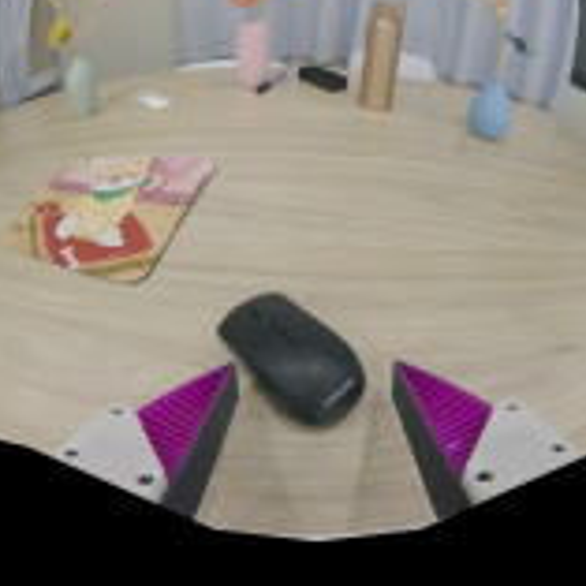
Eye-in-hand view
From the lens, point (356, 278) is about 27 cm away.
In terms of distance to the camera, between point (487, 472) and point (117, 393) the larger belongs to point (117, 393).
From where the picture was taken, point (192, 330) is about 24 cm away.
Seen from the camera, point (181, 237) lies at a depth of 30 cm.
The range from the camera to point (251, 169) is 37 cm.
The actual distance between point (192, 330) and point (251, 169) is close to 22 cm.
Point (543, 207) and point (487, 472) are 46 cm apart.
